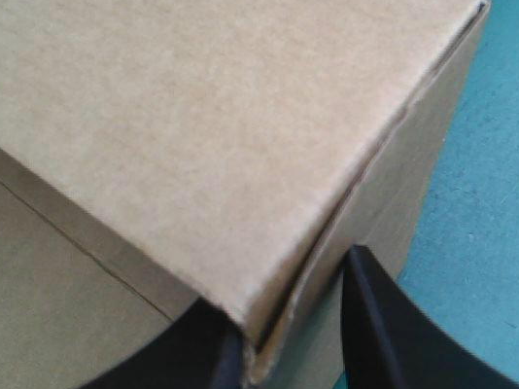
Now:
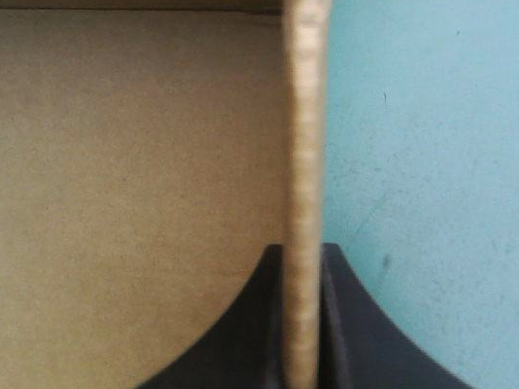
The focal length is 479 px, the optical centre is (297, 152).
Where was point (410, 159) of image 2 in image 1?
out of view
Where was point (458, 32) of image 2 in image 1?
out of view
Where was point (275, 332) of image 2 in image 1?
on the gripper
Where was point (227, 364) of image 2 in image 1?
on the gripper
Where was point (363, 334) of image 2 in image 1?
on the gripper
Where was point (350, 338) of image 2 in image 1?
on the gripper
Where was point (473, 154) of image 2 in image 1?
out of view
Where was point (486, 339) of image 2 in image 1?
out of view
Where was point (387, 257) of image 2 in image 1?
out of view
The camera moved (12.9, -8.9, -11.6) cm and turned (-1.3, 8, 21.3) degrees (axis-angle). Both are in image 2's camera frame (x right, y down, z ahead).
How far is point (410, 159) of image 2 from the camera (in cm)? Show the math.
In image 1: out of view, so can't triangulate
Depth ≈ 40.4 cm
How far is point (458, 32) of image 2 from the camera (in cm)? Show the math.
In image 1: out of view, so can't triangulate
Depth ≈ 43.5 cm
